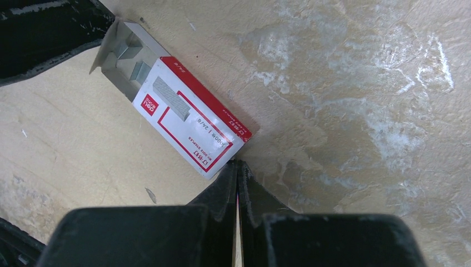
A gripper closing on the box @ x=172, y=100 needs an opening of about 39 mm.
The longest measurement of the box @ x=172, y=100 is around 101 mm.
